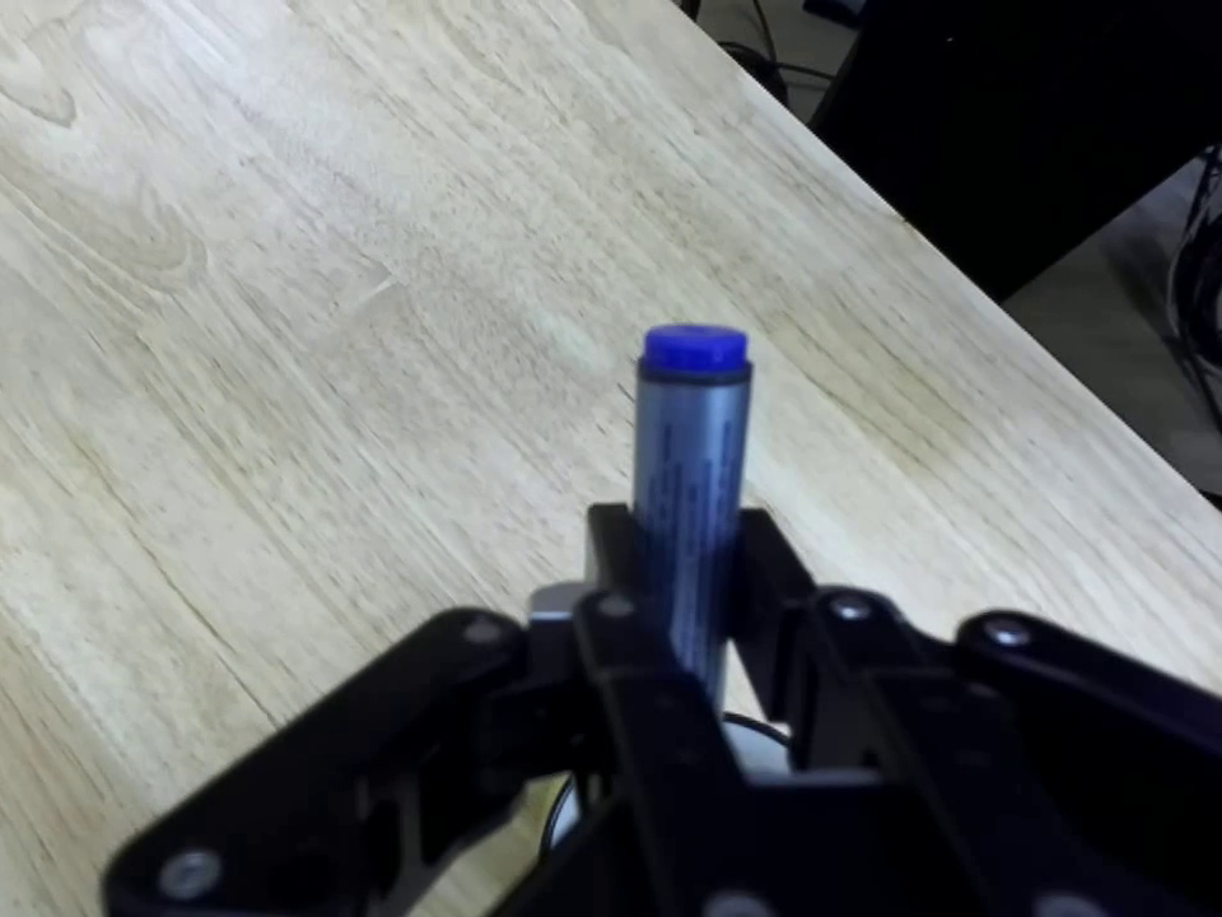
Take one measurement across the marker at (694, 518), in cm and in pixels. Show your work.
True size: about 1.7 cm
Endpoints: (634, 513), (737, 522)
Apparent size = sqrt((737 - 634)^2 + (522 - 513)^2) = 103 px
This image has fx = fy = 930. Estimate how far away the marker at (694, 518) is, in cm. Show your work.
Distance = focal length * true size / apparent size = 930 * 1.7 / 103 = 15.3 cm
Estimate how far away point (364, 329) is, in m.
0.393
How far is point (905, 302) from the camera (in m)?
0.407
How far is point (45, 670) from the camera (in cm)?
35.4
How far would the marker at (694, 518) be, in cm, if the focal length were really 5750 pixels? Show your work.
Distance = focal length * true size / apparent size = 5750 * 1.7 / 103 = 94.9 cm
